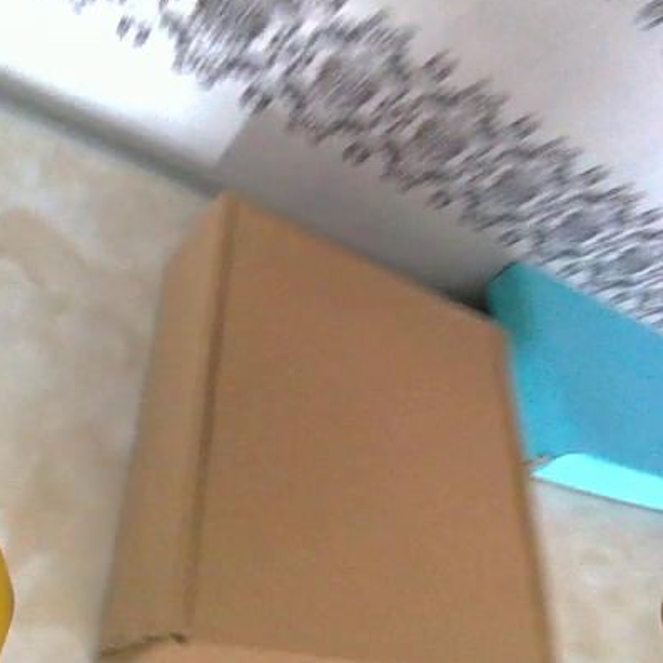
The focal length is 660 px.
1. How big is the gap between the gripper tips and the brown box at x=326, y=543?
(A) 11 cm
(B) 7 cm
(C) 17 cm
(A) 11 cm
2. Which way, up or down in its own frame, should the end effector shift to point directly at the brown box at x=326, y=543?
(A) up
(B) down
(B) down
